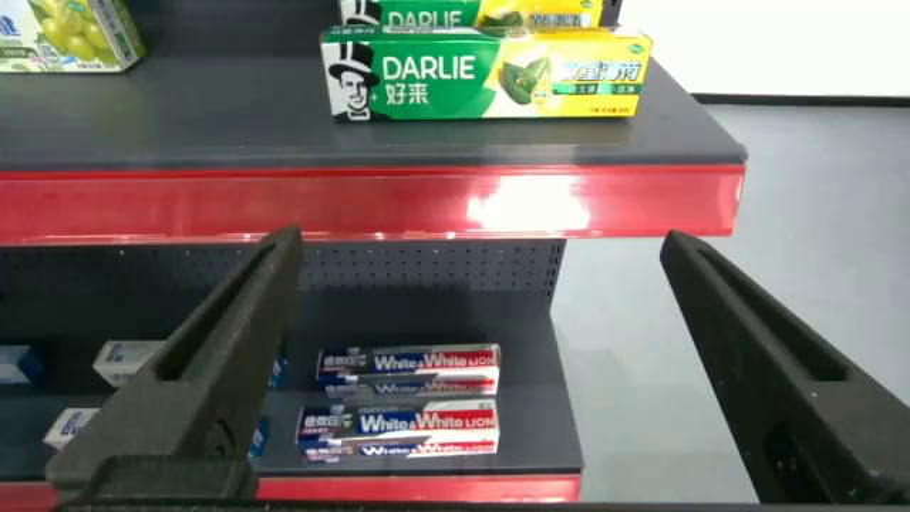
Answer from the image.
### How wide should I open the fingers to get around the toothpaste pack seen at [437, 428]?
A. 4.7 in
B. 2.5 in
B

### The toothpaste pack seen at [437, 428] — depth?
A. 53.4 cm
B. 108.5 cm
A

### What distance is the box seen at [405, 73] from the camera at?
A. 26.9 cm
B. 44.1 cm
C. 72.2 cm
A

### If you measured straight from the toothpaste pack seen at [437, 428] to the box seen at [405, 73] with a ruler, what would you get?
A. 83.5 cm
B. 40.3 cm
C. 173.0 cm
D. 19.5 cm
B

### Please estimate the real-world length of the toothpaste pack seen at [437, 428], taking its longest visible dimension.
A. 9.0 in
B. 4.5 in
A

